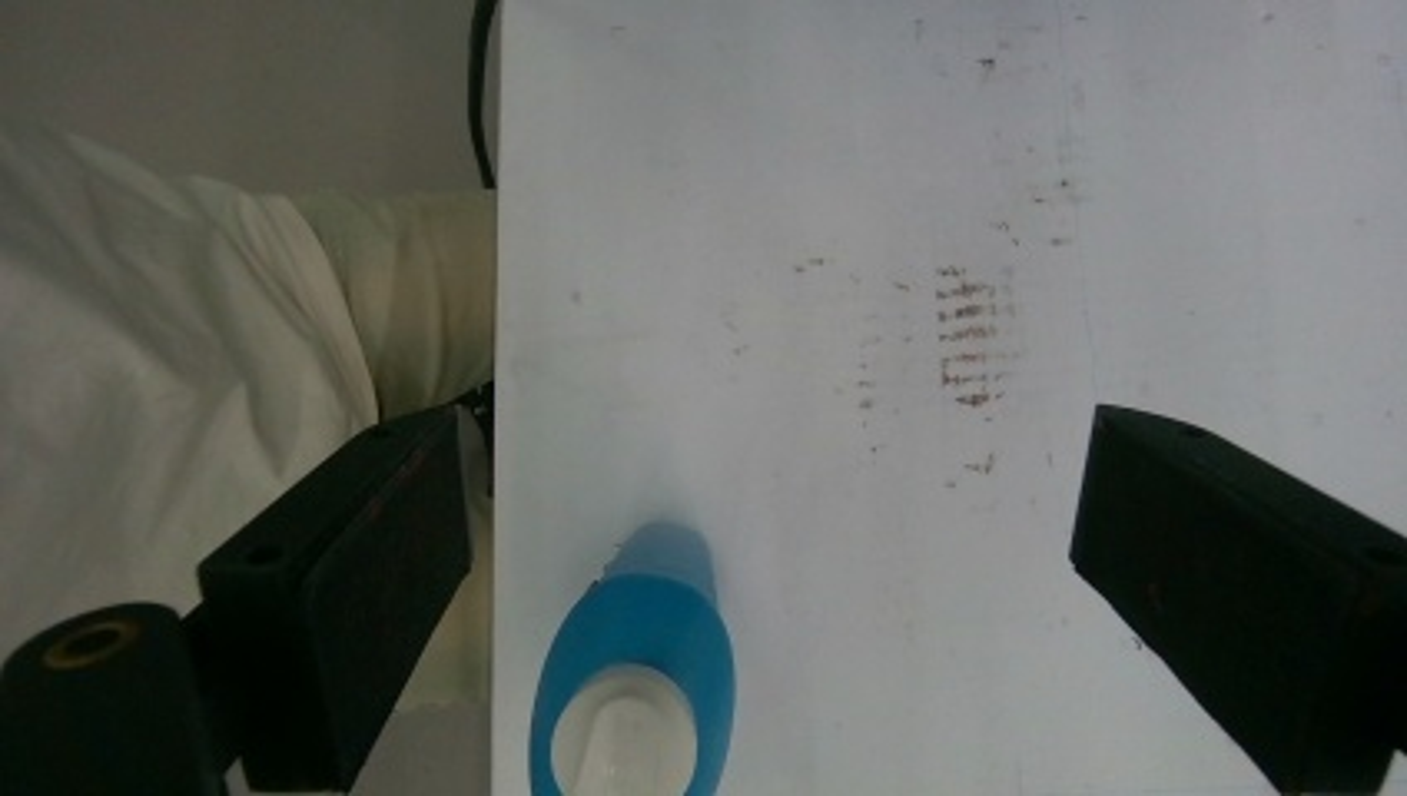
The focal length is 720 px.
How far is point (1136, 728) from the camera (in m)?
0.354
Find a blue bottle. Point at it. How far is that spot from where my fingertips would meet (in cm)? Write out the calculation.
Where the fingertips would meet: at (759, 439), depth ≈ 11.2 cm
Blue bottle: at (632, 711), depth ≈ 15.9 cm
Forward = object depth - fingertip depth = 15.9 - 11.2 = 4.7 cm
Right of the fingertips ≈ -2.4 cm
Down from the fingertips ≈ 6.3 cm
Straight-line distance = sqrt(forward^2 + right^2 + down^2) = sqrt(4.7^2 + (-2.4)^2 + 6.3^2) = 8.2 cm
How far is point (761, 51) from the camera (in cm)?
39.2
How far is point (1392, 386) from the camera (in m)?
0.373
